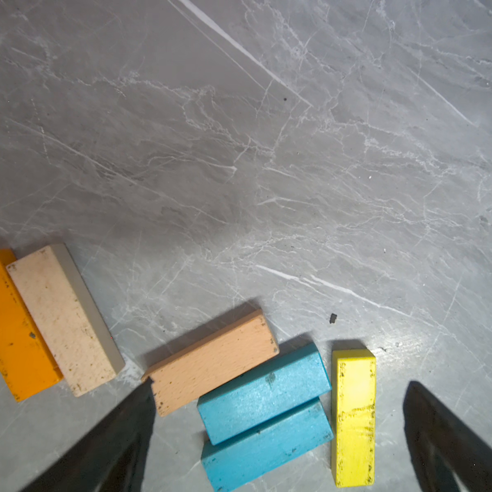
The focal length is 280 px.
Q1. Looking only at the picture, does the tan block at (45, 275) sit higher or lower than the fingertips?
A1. higher

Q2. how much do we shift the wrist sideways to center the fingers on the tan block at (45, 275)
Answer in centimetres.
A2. left by 14.7 centimetres

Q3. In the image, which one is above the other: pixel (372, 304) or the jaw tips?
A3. pixel (372, 304)

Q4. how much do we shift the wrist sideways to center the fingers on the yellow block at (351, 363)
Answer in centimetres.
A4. right by 5.0 centimetres

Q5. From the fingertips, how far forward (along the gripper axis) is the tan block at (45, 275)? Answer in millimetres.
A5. ~81 millimetres

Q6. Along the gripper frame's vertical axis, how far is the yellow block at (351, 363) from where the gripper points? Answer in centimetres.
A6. down by 7.2 centimetres

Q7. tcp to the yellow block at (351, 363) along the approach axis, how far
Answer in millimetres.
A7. ~75 millimetres

